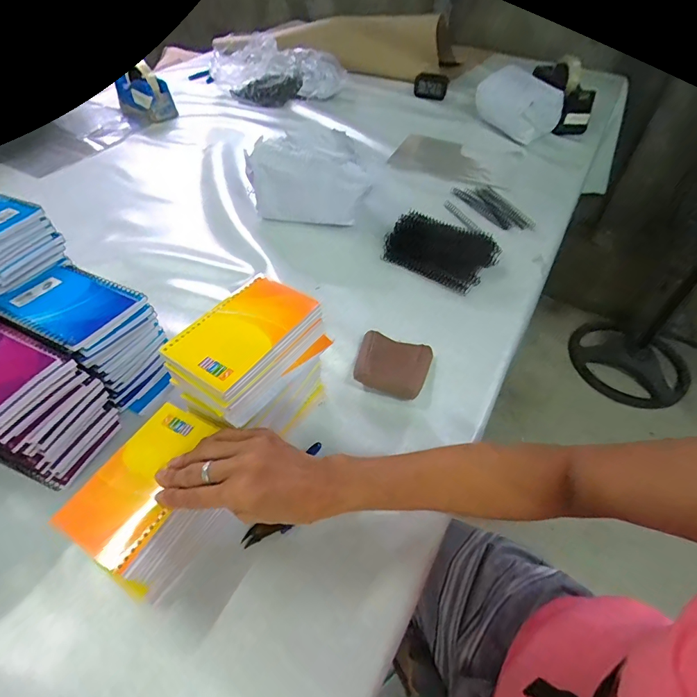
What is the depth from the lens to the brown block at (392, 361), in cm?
50.7
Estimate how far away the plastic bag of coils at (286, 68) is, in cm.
110.5
